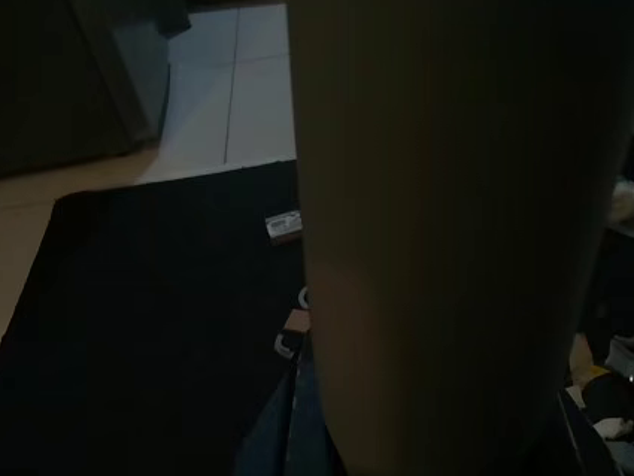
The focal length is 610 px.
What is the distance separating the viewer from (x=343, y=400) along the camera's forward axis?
0.208 feet

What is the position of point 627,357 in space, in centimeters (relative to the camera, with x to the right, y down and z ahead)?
(41.8, 16.0, 76.6)

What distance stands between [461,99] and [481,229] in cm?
1.2

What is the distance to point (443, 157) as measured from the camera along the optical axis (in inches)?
2.00

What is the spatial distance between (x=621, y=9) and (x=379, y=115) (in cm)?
2.0

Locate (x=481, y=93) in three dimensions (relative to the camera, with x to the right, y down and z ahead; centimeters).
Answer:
(1.3, -1.2, 4.8)

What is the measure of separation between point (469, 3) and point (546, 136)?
1.3cm

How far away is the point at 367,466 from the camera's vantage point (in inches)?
2.56

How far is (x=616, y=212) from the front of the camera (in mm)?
946

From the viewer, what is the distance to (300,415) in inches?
2.85

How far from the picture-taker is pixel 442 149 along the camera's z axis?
0.166 ft

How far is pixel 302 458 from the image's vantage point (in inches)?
2.66

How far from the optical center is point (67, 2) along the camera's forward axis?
3.756 ft

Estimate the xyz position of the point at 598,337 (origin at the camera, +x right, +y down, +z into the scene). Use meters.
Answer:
(0.400, 0.141, 0.813)

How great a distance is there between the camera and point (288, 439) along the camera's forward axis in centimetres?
7.0

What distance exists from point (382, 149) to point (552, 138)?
0.014 meters
